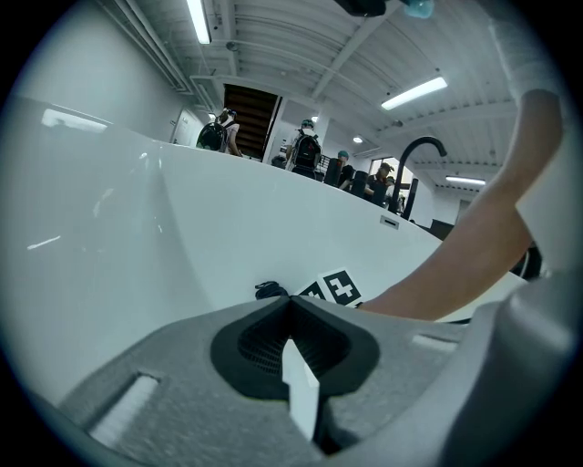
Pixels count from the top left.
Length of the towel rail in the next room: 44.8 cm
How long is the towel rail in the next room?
The towel rail in the next room is 44.8 cm long.
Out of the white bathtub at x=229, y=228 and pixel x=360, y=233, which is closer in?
The white bathtub at x=229, y=228.
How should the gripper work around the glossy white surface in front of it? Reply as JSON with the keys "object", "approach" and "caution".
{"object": "glossy white tub", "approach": "move slowly and touch the surface only lightly", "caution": "avoid scraping the smooth finish or bumping the arm reaching in"}
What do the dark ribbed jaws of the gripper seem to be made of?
They look like a flexible black rubber or soft plastic.
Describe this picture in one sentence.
A gripper with dark ribbed jaws is held inside a glossy white tub, with someone's bare arm reaching in on the right and several people wearing backpacks or caps in the bright room beyond.
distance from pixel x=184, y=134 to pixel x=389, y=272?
536.8 centimeters.
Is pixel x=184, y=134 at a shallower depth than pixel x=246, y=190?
No.
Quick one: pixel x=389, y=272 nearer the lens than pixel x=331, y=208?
No.
